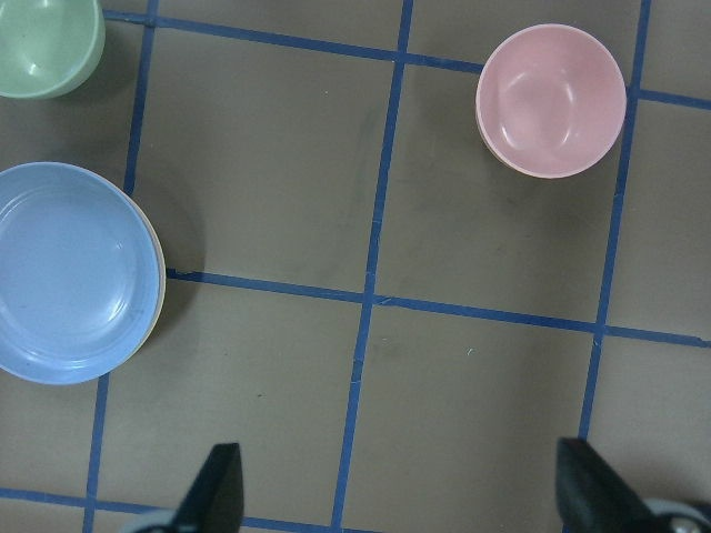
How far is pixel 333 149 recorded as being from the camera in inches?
19.93

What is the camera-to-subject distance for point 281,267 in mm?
510

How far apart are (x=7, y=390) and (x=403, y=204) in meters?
0.432

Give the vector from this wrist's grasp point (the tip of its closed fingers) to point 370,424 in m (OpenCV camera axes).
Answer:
(0.001, 0.101, 0.358)

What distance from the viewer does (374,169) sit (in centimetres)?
50.8

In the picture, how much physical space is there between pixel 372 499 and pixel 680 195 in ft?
1.432

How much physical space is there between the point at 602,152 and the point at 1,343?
0.582 m

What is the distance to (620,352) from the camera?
1.726 ft

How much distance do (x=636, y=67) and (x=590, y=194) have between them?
0.134 meters

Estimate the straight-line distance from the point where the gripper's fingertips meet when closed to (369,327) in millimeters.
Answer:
354

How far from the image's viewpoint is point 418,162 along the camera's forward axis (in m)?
0.510

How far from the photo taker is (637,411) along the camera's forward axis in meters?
0.529

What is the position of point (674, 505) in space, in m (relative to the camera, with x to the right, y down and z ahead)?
(0.331, 0.250, 0.535)

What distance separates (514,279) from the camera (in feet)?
1.700

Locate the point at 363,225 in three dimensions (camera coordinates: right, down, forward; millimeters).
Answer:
(6, -40, 511)

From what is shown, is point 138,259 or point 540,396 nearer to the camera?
point 138,259

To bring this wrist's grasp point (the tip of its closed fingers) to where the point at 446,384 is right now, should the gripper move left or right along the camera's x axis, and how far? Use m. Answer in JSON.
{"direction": "right", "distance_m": 0.077}

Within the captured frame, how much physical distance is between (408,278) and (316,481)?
0.224 m

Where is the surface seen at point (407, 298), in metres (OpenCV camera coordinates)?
(0.049, 0.031, 0.514)

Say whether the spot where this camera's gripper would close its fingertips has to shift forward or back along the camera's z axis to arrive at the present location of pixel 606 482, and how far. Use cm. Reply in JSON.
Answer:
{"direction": "back", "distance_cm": 4.1}

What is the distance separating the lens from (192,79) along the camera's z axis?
498mm

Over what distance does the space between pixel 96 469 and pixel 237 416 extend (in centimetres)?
15.0

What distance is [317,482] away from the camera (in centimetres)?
51.9
